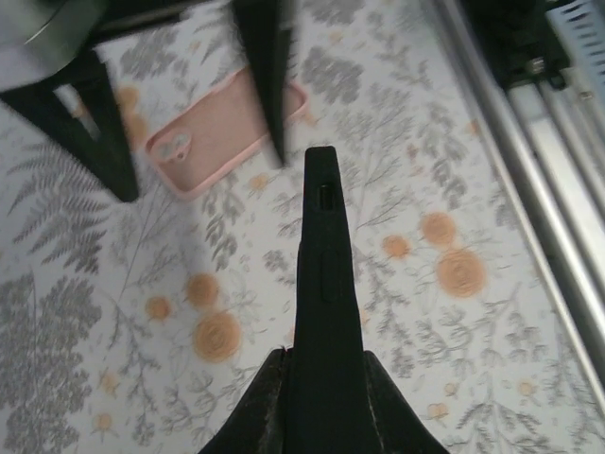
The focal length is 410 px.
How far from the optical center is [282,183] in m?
0.366

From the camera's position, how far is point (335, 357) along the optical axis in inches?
2.86

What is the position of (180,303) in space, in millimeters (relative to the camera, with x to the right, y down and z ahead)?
(-101, 63, 341)

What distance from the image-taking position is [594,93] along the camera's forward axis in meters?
0.360

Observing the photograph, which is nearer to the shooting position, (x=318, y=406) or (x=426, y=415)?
(x=318, y=406)

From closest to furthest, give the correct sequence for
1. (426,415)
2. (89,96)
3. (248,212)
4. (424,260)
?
(89,96), (426,415), (424,260), (248,212)

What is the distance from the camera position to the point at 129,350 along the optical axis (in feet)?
1.092

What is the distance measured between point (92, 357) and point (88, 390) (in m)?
0.025

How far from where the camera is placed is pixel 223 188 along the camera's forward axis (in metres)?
0.370

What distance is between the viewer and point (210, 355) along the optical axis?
0.326 meters

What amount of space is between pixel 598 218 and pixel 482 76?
16.4 cm

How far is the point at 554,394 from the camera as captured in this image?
29.3cm

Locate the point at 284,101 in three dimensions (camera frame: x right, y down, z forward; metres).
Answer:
(-0.007, -0.051, 0.168)

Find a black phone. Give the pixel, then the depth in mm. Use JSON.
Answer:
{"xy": [325, 246], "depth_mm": 98}

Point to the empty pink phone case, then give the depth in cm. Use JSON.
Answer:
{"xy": [224, 132], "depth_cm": 38.3}

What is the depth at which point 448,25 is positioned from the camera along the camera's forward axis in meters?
0.404

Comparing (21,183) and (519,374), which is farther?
(21,183)

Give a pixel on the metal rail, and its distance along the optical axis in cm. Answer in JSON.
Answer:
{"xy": [574, 188], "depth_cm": 33.6}

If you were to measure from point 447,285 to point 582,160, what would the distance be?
6.48 inches

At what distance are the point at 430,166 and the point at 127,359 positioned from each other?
0.987 feet
